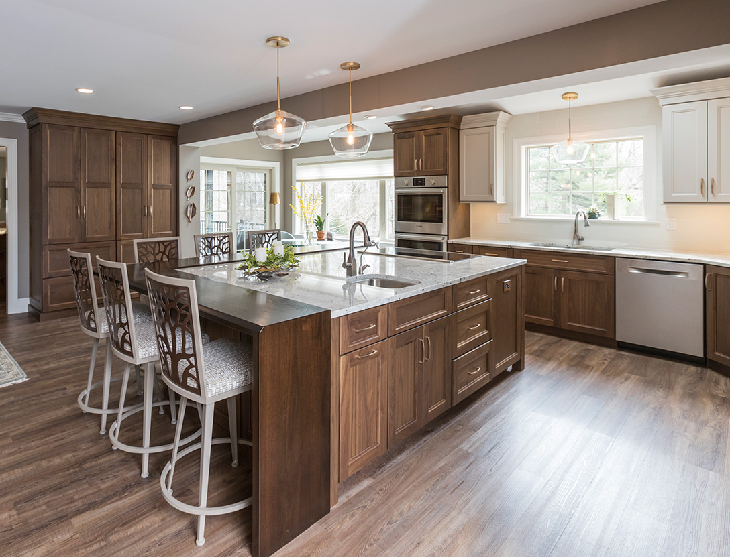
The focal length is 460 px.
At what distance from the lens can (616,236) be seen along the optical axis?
4.76 m

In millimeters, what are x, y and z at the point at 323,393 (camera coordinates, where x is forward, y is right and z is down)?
(1892, -174, 476)

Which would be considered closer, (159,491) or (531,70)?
(159,491)

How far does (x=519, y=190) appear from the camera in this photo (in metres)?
5.45

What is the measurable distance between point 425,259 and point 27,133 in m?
5.13

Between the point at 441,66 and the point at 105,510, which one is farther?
the point at 441,66

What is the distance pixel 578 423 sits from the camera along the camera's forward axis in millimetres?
2779

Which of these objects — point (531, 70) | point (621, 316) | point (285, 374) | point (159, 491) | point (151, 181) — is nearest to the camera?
point (285, 374)

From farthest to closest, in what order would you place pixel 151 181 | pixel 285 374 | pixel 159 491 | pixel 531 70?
pixel 151 181 → pixel 531 70 → pixel 159 491 → pixel 285 374

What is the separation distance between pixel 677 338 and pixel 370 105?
3253 mm

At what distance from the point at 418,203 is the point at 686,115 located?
2716mm

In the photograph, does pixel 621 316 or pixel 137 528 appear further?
pixel 621 316

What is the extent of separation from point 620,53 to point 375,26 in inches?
55.1

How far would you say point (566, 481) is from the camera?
2.19m

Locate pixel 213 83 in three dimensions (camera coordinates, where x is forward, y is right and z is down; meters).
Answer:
(3.94, -1.31, -1.69)

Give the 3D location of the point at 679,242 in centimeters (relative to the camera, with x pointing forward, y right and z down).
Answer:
(436, 300, -35)

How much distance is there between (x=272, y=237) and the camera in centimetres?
431

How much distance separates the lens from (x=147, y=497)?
6.77 feet

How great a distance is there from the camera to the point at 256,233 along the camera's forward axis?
4.18 metres

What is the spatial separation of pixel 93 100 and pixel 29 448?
142 inches

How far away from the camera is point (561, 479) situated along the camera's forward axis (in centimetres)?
221

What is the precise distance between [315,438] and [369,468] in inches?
22.1

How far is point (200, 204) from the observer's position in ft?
22.0
